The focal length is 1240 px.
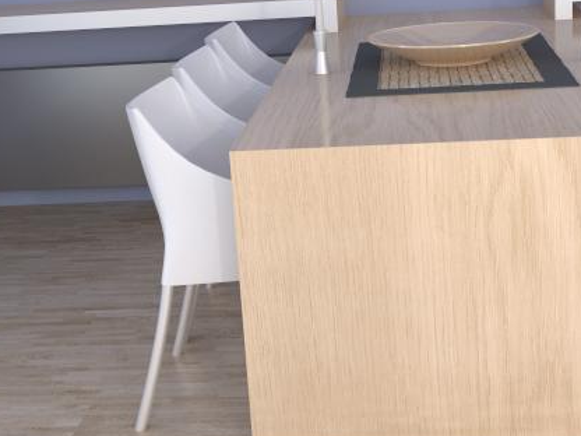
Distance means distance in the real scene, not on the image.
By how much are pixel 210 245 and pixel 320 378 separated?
1.33ft

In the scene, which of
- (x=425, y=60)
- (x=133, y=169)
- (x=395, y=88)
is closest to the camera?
(x=395, y=88)

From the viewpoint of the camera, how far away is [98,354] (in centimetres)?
353

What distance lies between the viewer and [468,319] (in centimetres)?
273

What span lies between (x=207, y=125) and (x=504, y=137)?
0.94m

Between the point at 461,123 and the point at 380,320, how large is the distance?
18.8 inches

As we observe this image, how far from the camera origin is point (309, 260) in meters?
2.72

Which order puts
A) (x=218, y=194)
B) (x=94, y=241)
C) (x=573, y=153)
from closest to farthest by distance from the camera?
(x=573, y=153), (x=218, y=194), (x=94, y=241)

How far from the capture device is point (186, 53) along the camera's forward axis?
5.00 m

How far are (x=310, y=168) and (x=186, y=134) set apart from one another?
0.69 metres

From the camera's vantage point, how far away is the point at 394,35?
3.76 metres

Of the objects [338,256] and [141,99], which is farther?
[141,99]

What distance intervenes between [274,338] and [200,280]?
26 cm

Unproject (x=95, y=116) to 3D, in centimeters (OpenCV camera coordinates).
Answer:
(-79, -41, 503)

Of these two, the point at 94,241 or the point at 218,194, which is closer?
the point at 218,194

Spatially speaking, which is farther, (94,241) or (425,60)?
(94,241)

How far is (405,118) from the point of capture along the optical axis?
2.89 m

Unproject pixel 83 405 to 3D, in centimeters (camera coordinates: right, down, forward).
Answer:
(-54, 49, 319)

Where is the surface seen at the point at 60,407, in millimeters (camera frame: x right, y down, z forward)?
(-594, 489, 3191)

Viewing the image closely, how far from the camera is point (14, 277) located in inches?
169

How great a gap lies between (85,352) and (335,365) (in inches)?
40.6

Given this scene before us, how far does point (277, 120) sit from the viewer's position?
2.96 metres

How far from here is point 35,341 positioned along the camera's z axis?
12.0 feet
